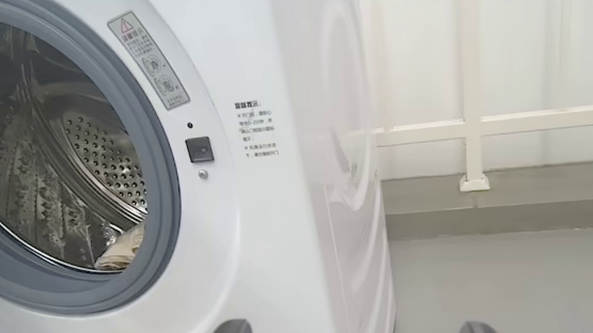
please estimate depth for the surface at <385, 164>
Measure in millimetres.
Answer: 1511 millimetres.
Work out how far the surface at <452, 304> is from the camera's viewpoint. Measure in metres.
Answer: 1.005 metres.
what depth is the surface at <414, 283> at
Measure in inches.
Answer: 43.7 inches.
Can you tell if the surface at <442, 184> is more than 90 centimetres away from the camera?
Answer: Yes.
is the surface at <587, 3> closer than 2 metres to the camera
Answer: Yes.
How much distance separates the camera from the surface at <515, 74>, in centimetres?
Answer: 135.1 centimetres.
